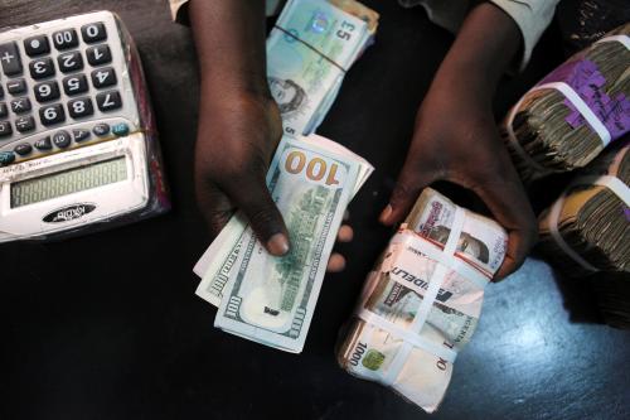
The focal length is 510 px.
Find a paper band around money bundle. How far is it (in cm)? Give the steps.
Position in the image: (407, 336)
Opposite edges: (359, 312), (455, 358)
Span in the image = √((455 − 359)² + (358 − 312)²) = 106 px
True span ≈ 7.8 cm
Depth = focal length × true span ÷ span in the image = 510 × 7.8 ÷ 106 = 37.5 cm
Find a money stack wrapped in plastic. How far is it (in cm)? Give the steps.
Position in the image: (423, 299)
Opposite edges: (386, 385), (464, 211)
Span in the image = √((464 − 386)² + (385 − 211)²) = 191 px
True span ≈ 14.2 cm
Depth = focal length × true span ÷ span in the image = 510 × 14.2 ÷ 191 = 37.9 cm
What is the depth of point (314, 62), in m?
0.47
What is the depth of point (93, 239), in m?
0.44
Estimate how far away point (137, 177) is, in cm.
38.3
